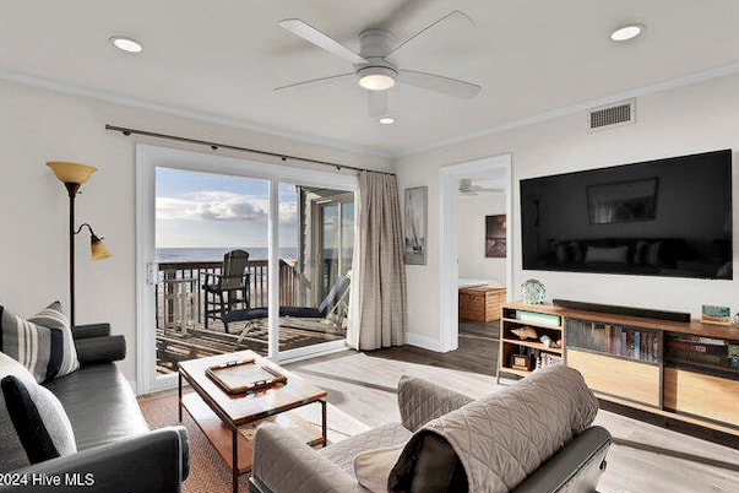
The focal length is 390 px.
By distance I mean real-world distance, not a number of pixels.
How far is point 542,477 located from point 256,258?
11.4 feet

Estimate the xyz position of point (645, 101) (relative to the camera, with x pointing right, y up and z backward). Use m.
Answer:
(2.15, 1.13, -2.98)

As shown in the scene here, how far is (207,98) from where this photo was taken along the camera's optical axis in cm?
315

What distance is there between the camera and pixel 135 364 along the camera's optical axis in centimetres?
324

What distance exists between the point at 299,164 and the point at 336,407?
8.20ft

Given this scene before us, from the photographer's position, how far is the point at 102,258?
280cm

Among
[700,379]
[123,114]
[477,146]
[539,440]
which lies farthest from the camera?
[477,146]

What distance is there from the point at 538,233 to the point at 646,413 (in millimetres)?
1588

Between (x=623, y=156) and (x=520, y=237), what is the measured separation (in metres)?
1.08

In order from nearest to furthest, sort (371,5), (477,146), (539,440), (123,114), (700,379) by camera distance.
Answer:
(539,440) < (371,5) < (700,379) < (123,114) < (477,146)

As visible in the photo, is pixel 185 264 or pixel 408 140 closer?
pixel 185 264

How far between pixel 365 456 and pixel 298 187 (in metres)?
3.50

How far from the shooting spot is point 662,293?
293 centimetres

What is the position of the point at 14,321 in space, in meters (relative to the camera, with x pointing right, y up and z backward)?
(-1.94, -0.41, -2.12)

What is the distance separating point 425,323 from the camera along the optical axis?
4732mm

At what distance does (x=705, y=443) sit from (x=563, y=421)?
2.22 metres

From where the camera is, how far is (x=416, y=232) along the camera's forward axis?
4.83m

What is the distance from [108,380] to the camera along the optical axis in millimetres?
2233

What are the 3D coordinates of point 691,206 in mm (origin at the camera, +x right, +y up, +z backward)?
(2253, 280, -2692)

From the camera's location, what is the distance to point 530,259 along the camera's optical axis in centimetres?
361

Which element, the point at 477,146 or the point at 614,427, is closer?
the point at 614,427

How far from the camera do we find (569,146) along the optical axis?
3.43 meters

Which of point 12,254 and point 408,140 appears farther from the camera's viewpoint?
point 408,140
